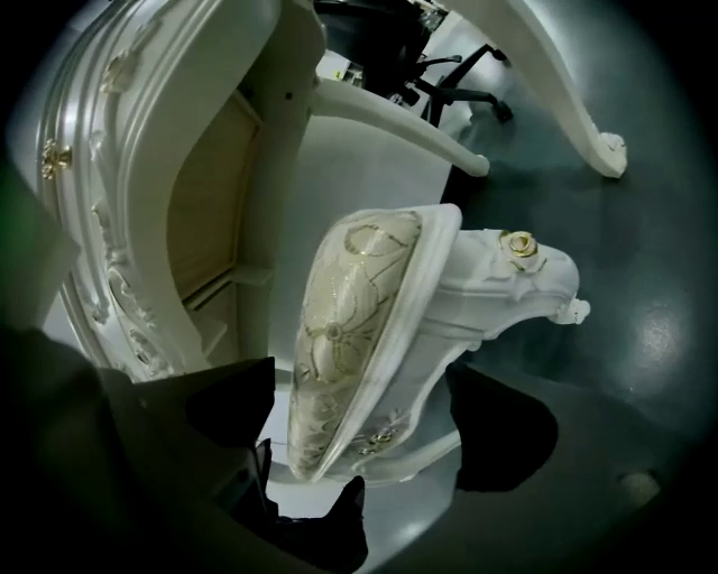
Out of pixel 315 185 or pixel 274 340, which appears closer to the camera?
pixel 315 185

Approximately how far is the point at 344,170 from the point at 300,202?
150 mm

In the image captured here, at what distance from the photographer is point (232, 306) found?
0.36 meters

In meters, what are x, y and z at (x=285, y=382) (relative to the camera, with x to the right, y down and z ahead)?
(-0.296, 0.410, 0.594)

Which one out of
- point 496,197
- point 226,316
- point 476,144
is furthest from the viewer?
point 476,144

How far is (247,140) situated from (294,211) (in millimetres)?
215

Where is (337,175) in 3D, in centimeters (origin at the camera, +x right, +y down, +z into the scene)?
(-6.0, -28.8, 41.8)

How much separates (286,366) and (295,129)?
0.80 m

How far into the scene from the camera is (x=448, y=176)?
467mm

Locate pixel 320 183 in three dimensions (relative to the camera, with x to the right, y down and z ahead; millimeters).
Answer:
(-105, -265, 419)

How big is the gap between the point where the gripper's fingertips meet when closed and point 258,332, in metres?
0.43

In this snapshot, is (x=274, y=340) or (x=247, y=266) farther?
(x=274, y=340)

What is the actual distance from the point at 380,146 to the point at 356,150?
0.07 metres

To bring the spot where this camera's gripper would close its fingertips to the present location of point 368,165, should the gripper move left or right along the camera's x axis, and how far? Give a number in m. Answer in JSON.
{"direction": "right", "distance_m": 0.033}

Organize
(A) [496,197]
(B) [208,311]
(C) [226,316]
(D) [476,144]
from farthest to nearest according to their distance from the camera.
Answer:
1. (D) [476,144]
2. (A) [496,197]
3. (C) [226,316]
4. (B) [208,311]

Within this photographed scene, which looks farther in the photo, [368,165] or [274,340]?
[274,340]

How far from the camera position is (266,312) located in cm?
41.1

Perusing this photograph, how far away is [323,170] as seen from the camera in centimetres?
40.6

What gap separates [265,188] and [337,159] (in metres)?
0.21

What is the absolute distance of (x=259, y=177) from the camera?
1.002ft

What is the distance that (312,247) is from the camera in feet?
1.60

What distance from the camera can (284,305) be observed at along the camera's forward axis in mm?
540

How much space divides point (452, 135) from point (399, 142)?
475 mm

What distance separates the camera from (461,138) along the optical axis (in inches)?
21.03

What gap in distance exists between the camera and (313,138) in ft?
1.18

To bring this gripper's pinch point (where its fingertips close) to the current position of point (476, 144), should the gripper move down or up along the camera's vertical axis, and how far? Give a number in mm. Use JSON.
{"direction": "up", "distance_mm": 568}

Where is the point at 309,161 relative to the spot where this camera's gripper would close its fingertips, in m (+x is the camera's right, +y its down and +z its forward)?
(-0.125, -0.368, 0.280)
